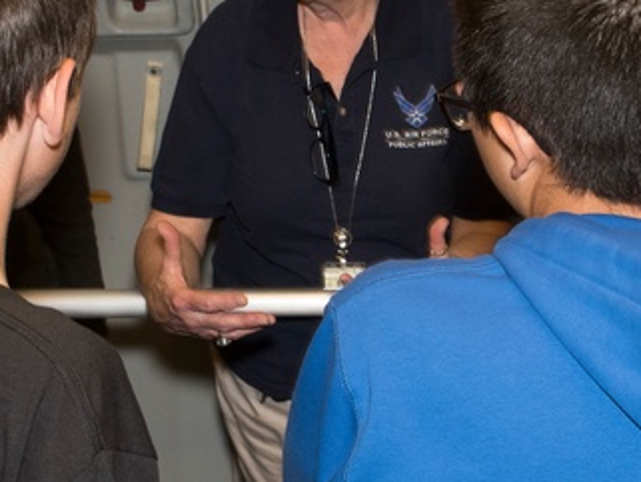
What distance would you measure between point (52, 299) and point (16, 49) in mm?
909

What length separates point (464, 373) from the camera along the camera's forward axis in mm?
1207

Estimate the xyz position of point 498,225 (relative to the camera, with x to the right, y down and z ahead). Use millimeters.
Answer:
(323, -29, 2548)

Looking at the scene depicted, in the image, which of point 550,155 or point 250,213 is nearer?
point 550,155

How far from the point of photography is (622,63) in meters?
1.34

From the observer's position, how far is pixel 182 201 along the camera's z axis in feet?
8.81

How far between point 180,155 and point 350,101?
0.34 metres

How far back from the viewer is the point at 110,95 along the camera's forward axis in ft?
10.8

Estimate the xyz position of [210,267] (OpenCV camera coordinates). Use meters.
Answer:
(-0.26, 0.06, 3.37)

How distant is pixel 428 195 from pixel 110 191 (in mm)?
1025

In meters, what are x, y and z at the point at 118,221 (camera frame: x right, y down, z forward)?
(-0.49, -0.05, 3.42)

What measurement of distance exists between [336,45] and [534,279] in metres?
1.50

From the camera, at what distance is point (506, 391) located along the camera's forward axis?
3.94ft

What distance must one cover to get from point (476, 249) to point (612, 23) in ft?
3.87

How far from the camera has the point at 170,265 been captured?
2544 mm

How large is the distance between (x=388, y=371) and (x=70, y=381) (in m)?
0.28

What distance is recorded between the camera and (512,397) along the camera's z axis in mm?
1199

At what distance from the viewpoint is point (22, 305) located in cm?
127

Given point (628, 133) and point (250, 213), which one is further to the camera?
point (250, 213)

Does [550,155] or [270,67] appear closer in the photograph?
[550,155]
